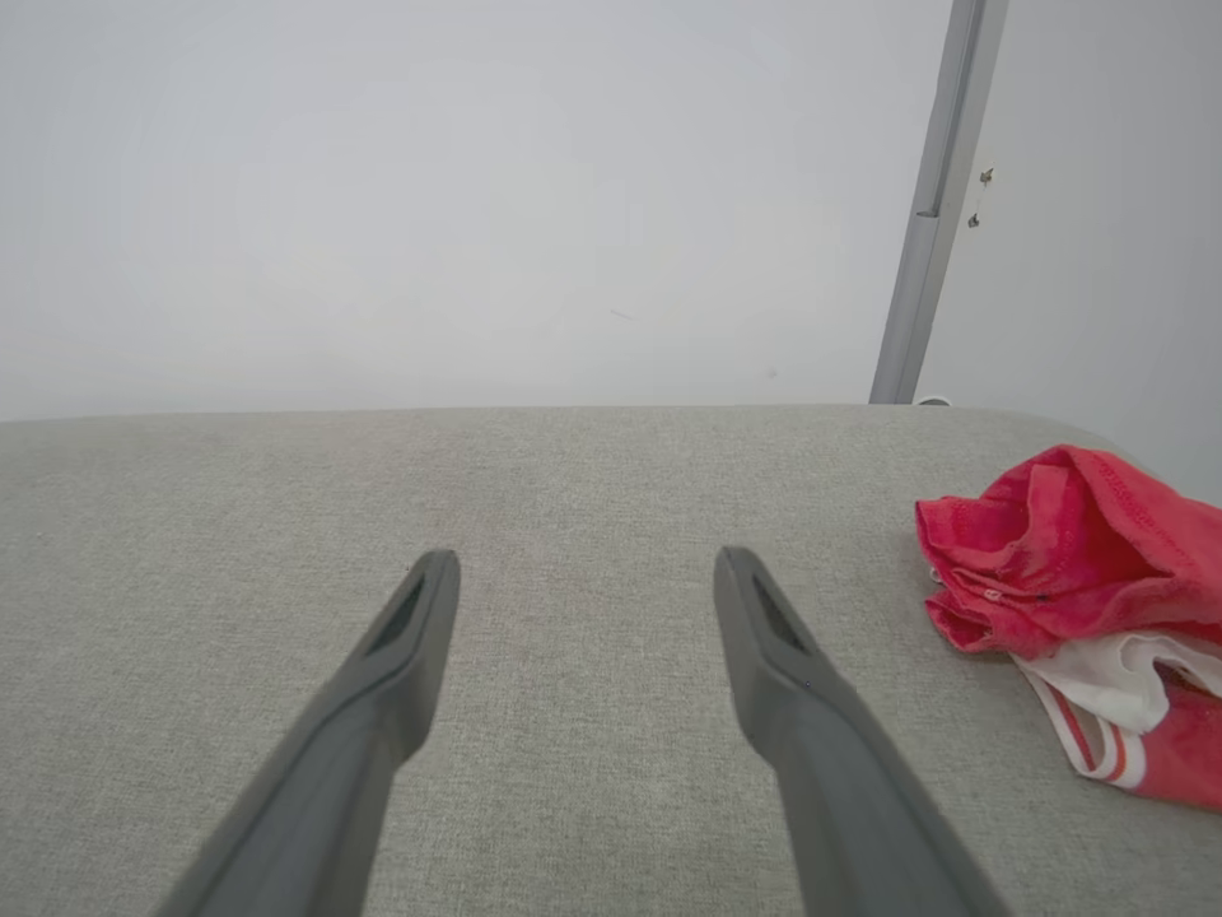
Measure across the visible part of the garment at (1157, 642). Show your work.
True span ≈ 10.1 cm
Edges: (1108, 782), (1207, 505)
Span in the image = √((1207 − 1108)² + (782 − 505)²) = 294 px
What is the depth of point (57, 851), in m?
0.21
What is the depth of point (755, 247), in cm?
57.2
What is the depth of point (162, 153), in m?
0.56
